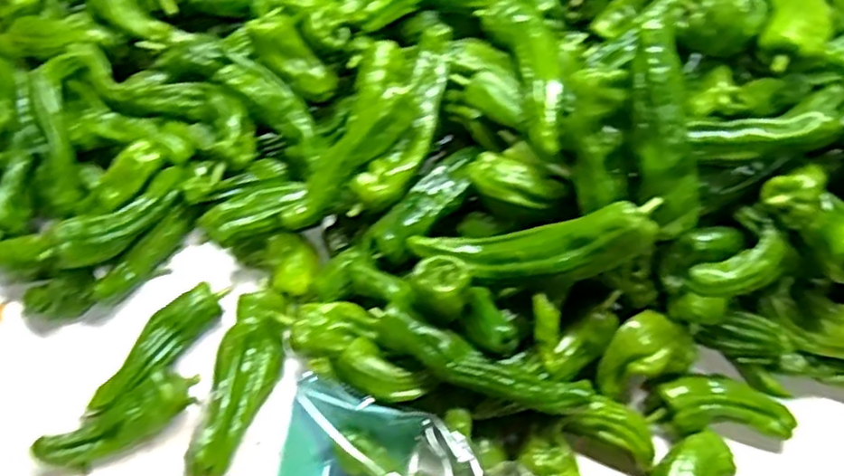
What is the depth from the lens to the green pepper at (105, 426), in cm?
51.2
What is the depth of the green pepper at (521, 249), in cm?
49.4
